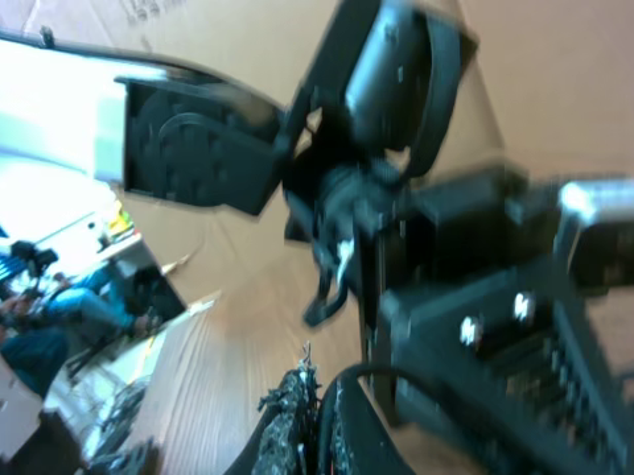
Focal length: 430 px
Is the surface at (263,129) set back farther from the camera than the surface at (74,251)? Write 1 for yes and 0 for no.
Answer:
0
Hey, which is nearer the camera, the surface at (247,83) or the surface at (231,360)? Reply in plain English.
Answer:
It looks like the surface at (231,360) is nearer.
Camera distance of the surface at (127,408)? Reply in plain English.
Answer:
Depth: 2.465 metres.
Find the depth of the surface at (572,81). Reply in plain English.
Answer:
I'd estimate 0.627 metres.
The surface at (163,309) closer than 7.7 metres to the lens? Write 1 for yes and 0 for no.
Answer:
1
